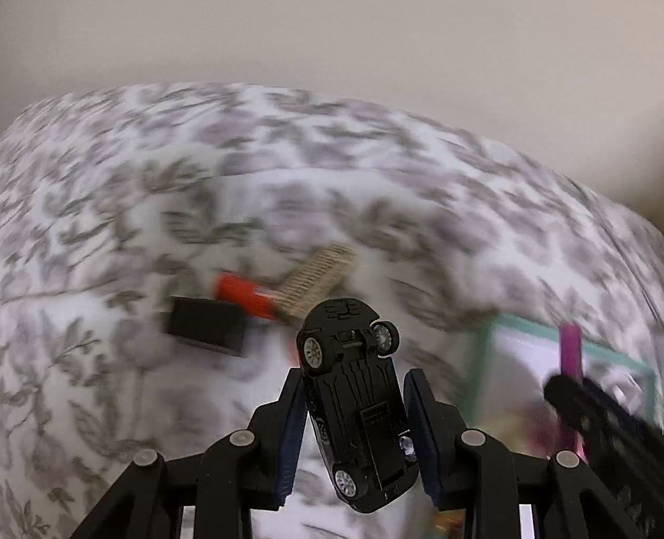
Q1. Of the spot at (279, 162) and the spot at (565, 473), which is a longer way from the camera? Use a full sentence.
A1. Of the spot at (279, 162) and the spot at (565, 473), the one with the larger depth is the spot at (279, 162).

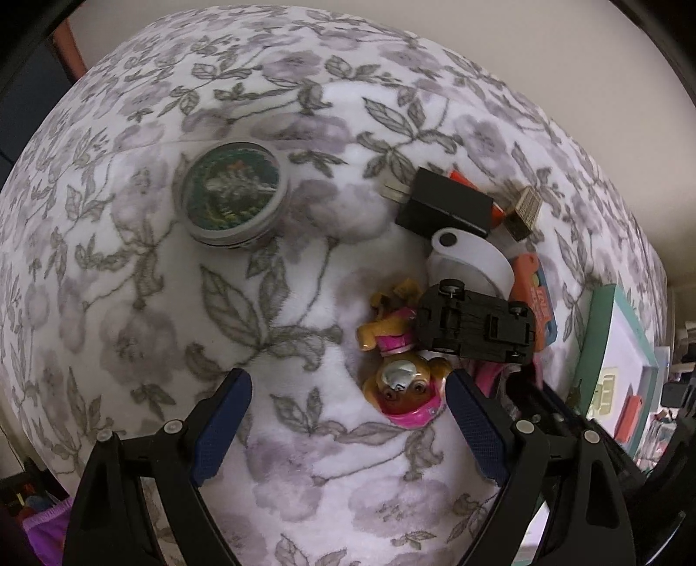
Q2. Of the spot at (127, 326) and the spot at (166, 126), which is a longer way from the camera? Use a full sentence.
A2. Of the spot at (127, 326) and the spot at (166, 126), the one with the larger depth is the spot at (166, 126).

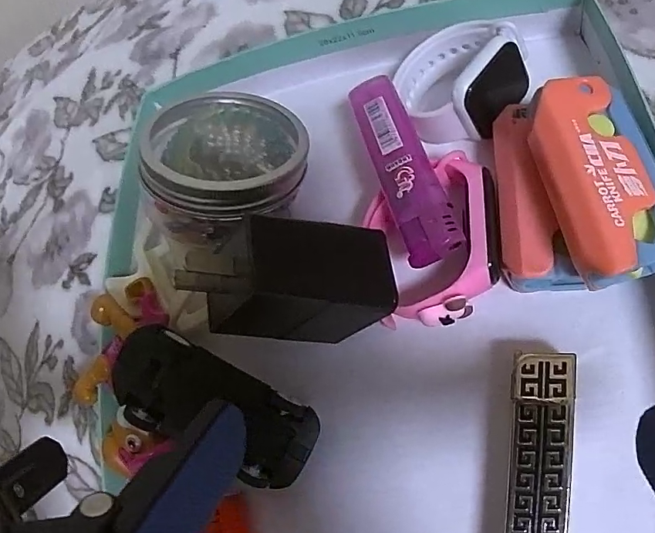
Q3. Of the spot at (489, 277) and the spot at (118, 253), which is a longer way from the camera? Use a full sentence.
A3. Of the spot at (489, 277) and the spot at (118, 253), the one with the larger depth is the spot at (118, 253).

